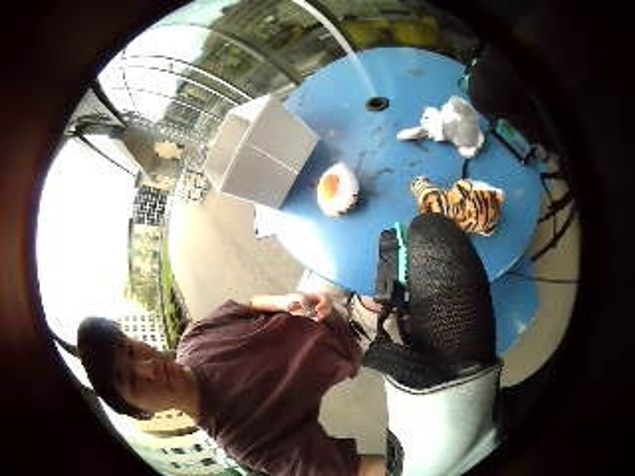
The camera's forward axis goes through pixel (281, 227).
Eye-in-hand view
Prompt: What distance separates the spot at <399, 219> from the camera? Reply in plain English.
Response: 0.281 metres.

Prompt: Give the 3D distance separating the spot at <376, 127> and the spot at <324, 153>. Reply in plain English.
Response: Around 0.179 metres, point to point.

Prompt: Give the depth of the spot at <324, 153> relative to the camera. Reply in plain English.
Response: The spot at <324, 153> sits about 0.455 metres away.

Prompt: What's the distance to the spot at <241, 185> from the camera position? Reply in plain English.
Response: It's 0.421 metres away.

Prompt: Measure how far the spot at <399, 219> and the spot at <241, 185> are from each other. Reply in plain English.
Response: That's roughly 0.408 metres.

